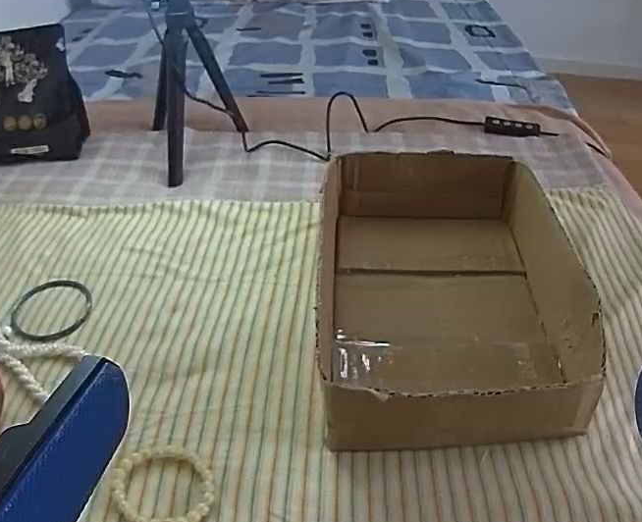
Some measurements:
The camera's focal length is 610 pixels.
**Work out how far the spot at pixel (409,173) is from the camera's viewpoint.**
About 51.9cm.

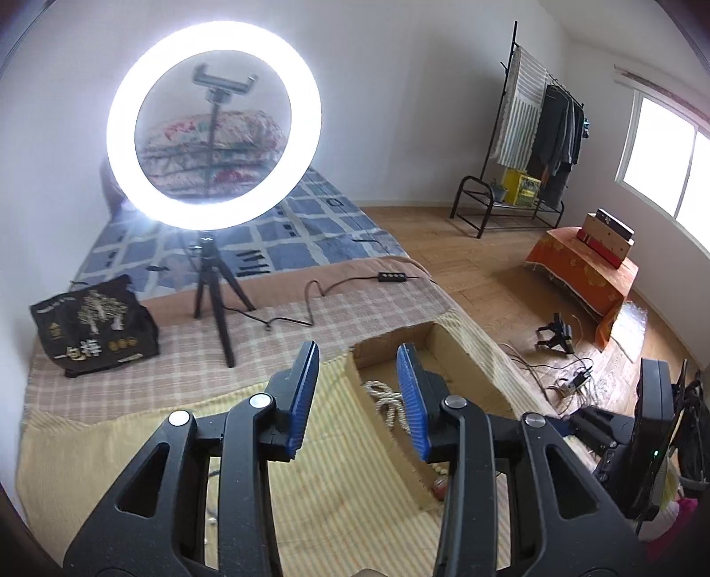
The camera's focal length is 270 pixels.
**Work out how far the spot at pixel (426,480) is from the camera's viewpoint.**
About 27.7cm.

